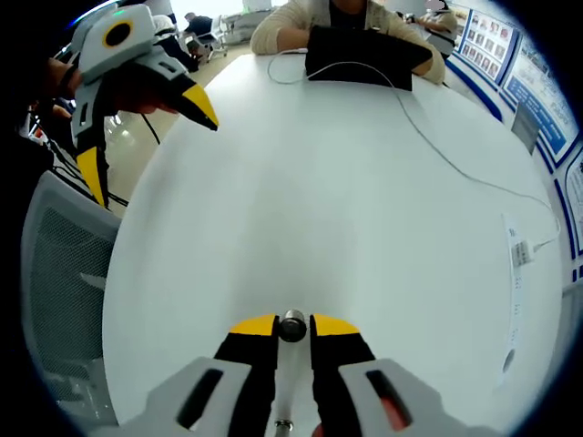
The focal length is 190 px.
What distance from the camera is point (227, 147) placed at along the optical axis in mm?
214

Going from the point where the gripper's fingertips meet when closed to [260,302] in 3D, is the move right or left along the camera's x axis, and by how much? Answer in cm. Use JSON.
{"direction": "left", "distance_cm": 3.3}

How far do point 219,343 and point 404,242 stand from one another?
0.633ft

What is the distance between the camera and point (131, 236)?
0.173 metres

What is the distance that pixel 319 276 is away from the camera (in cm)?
15.5

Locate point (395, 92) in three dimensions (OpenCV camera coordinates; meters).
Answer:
(0.198, -0.263, 0.271)

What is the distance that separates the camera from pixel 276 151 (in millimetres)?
207

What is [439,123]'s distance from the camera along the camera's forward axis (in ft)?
0.782

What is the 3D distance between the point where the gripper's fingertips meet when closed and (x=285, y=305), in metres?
0.025

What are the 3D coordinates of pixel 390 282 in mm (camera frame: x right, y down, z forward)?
(84, 50, 150)

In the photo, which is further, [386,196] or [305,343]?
[386,196]

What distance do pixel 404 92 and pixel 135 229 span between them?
0.513 meters

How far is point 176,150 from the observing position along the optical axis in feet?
0.723

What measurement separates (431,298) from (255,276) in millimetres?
167

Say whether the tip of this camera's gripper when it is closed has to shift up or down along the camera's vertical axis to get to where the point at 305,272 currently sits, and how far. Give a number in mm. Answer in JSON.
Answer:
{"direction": "up", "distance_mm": 23}

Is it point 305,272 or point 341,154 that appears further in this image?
point 341,154

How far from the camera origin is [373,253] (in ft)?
0.526

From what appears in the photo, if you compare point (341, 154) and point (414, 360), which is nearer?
point (414, 360)

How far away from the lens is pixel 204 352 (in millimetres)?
130

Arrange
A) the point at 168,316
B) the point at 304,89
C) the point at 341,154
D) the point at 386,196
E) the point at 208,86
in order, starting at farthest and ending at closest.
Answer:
the point at 208,86, the point at 304,89, the point at 341,154, the point at 386,196, the point at 168,316

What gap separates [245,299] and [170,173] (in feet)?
0.609

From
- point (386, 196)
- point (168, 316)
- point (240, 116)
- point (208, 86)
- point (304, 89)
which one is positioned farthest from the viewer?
point (208, 86)

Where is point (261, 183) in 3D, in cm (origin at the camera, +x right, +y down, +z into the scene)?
(-3.4, -4.3, 19.1)

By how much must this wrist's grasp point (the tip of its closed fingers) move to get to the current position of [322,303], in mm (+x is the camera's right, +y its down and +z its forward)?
(18, 2, 21)

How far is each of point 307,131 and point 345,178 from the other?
0.274ft

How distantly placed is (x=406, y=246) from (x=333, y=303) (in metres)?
0.089

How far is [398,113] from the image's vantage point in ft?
0.787
